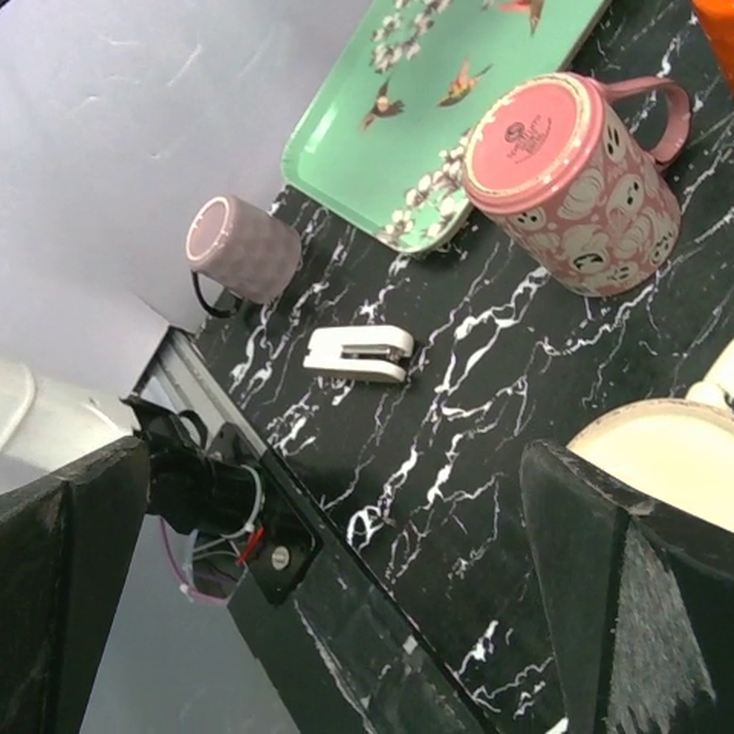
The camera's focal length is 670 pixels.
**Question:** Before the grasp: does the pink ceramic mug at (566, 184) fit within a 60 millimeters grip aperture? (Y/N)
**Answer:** N

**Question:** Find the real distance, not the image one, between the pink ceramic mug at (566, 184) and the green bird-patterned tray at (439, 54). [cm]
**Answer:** Roughly 35.4 centimeters

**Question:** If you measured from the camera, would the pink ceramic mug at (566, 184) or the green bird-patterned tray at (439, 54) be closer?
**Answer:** The pink ceramic mug

